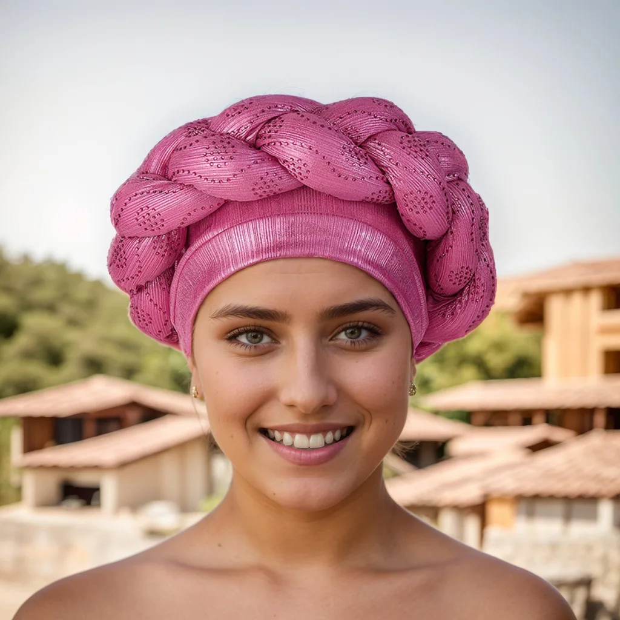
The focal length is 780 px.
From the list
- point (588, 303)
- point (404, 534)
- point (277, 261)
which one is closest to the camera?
point (277, 261)

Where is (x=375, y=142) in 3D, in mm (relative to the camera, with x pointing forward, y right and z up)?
(1790, 150, 386)

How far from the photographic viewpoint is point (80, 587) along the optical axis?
77.0 inches

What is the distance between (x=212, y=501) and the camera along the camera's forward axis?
1638cm

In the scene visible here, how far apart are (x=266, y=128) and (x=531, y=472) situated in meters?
11.6

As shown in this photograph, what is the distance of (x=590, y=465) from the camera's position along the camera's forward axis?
12164mm

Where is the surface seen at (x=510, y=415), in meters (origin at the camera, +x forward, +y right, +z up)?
(16.86, 4.36, -2.29)

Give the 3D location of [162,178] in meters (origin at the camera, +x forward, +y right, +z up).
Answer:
(1.84, -0.35, 0.31)

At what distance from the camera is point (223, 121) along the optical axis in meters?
1.80

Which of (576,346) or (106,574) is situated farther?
(576,346)

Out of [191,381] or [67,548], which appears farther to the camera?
[67,548]

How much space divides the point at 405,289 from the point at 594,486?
10.3 meters

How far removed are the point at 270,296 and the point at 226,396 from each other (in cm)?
25

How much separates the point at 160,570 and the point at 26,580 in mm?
17296

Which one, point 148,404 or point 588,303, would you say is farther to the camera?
point 148,404

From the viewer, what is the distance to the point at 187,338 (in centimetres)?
192

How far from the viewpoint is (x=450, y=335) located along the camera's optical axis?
2078 millimetres

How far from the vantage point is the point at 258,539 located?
194 cm

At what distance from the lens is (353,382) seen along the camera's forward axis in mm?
1699

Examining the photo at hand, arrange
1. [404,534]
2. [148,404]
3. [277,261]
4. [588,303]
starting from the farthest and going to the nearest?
[148,404]
[588,303]
[404,534]
[277,261]

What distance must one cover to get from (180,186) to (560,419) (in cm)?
1547

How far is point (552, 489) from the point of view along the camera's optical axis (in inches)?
445

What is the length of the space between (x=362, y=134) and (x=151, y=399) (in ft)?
55.4
